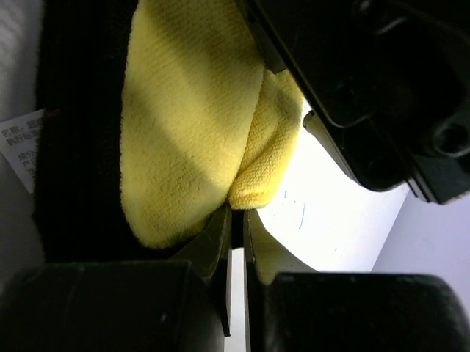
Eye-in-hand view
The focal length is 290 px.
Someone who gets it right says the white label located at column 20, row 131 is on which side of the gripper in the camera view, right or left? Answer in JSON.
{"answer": "left"}
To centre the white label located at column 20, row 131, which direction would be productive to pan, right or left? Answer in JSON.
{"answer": "left"}
